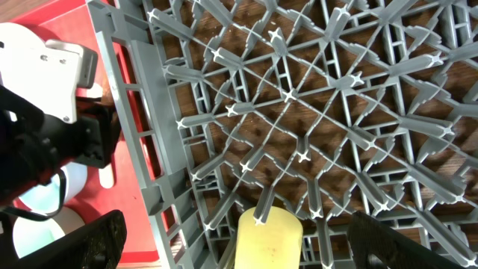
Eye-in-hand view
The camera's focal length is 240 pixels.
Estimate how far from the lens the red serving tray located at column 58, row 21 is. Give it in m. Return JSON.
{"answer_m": 0.360}
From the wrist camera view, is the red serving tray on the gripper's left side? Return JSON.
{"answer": true}
